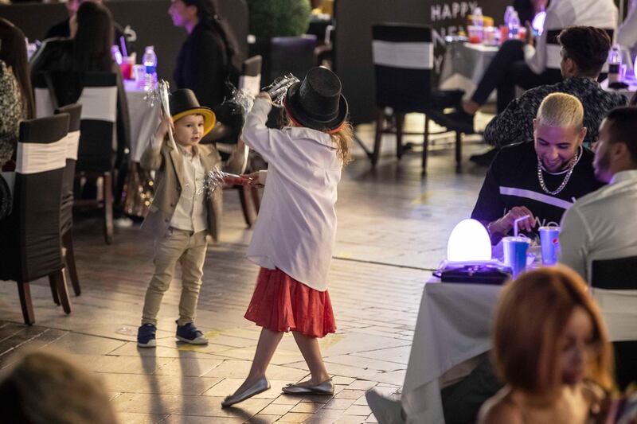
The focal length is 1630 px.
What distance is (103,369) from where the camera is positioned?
7.20m

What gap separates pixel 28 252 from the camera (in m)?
7.98

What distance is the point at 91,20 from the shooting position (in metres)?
10.9

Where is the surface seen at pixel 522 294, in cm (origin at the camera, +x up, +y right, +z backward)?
(-17, 42, -335)

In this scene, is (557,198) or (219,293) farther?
(219,293)

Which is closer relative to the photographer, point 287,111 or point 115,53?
point 287,111

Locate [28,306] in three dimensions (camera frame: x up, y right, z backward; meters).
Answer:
(-0.47, -1.45, -8.15)

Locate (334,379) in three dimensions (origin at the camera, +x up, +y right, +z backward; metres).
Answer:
(-0.72, 0.07, -6.97)

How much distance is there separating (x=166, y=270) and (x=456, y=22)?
12.1 meters

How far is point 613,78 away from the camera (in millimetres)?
10551

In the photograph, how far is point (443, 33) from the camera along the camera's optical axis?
1884 cm

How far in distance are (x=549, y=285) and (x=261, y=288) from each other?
3154 mm

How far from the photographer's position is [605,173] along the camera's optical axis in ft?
16.0

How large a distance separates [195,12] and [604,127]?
6664 millimetres

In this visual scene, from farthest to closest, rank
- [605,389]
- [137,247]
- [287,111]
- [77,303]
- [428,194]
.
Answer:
[428,194]
[137,247]
[77,303]
[287,111]
[605,389]

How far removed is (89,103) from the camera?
10.8 meters

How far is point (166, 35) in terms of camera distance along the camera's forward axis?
15784 millimetres

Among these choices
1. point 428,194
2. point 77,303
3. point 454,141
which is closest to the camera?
point 77,303

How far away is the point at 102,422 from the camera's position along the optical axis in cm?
287

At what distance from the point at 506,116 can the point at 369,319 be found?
157cm

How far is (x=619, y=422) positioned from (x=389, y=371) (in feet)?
12.1

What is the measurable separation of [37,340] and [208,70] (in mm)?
3808

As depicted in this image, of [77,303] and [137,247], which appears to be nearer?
[77,303]
